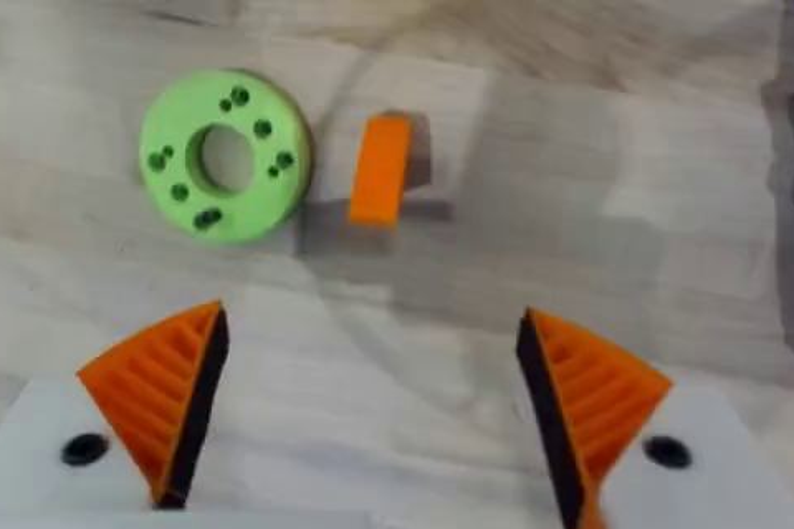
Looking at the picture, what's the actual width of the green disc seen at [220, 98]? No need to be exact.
9 centimeters
